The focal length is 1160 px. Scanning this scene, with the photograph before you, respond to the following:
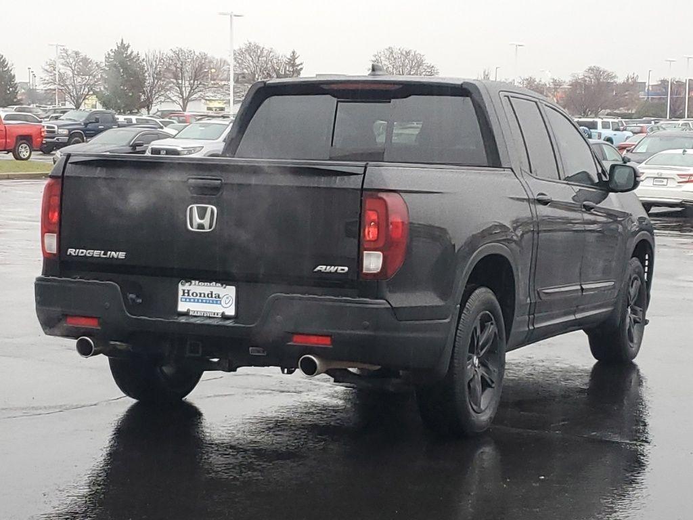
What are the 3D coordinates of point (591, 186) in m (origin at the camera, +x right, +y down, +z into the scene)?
(1.64, -0.49, 7.79)

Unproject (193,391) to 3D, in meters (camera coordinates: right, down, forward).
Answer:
(-0.96, 0.82, 7.29)

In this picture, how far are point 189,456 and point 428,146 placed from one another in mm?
2294

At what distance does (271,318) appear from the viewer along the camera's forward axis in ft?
17.8

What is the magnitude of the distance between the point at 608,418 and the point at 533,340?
0.64 metres

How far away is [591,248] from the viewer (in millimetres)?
7648

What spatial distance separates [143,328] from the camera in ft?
18.6

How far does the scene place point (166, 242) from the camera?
5.62 metres

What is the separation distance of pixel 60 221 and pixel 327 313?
59.3 inches

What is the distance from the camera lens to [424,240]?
550cm

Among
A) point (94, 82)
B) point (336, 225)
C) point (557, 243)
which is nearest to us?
point (336, 225)

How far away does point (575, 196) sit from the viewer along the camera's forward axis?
7.45m

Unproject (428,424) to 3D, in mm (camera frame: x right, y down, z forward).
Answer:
(430, 866, 6145)

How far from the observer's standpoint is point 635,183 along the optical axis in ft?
25.5

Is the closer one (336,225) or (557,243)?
(336,225)

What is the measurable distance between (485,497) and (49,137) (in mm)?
41956

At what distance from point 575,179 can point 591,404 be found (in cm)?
148

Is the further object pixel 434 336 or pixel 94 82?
pixel 94 82

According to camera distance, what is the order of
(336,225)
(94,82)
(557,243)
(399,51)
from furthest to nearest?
(399,51)
(94,82)
(557,243)
(336,225)

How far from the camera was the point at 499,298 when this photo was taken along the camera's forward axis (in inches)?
259

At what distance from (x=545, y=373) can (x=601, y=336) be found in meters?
0.61

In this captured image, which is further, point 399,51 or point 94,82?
point 399,51

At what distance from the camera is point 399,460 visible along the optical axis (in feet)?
18.9
